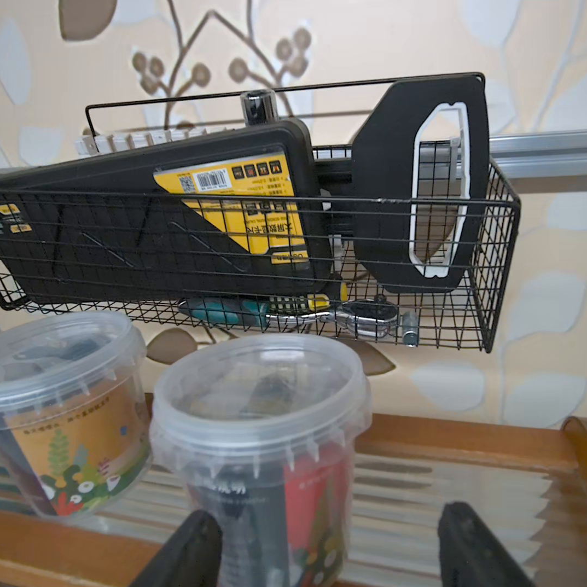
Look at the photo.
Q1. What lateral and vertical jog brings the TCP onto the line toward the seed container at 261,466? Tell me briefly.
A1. 17 mm left and 13 mm up, roughly.

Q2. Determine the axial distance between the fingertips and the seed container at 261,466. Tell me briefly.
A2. About 8 mm along the axis.

